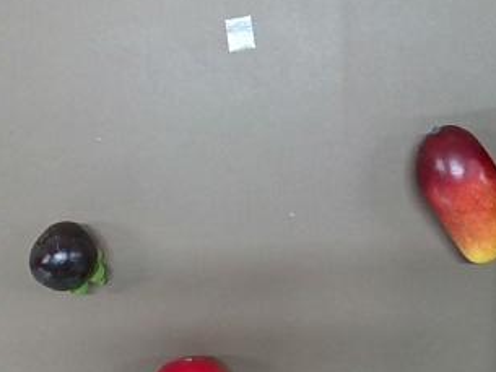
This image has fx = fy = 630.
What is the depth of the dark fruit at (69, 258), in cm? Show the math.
Physical size: about 6.2 cm
Opposite edges: (34, 277), (97, 243)
Apparent size = sqrt((97 - 34)^2 + (277 - 243)^2) = 72 px
Depth = focal length * physical size / apparent size = 630 * 6.2 / 72 = 54.2 cm
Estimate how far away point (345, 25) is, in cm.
56.1
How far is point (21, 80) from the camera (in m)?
0.593
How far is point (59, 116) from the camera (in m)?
0.593
